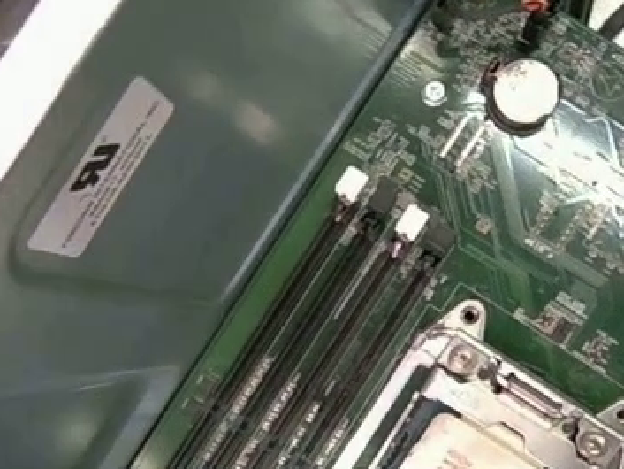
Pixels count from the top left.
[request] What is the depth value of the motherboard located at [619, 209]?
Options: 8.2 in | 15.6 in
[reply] 8.2 in
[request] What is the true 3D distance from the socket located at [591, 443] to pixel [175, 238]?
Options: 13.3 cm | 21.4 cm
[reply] 13.3 cm
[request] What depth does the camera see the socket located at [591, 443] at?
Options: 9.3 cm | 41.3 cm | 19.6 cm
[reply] 19.6 cm
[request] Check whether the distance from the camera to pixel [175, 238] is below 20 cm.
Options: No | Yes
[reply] Yes
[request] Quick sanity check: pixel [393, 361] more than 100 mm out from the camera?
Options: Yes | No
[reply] Yes
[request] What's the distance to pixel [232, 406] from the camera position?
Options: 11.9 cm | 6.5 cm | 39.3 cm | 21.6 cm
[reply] 21.6 cm
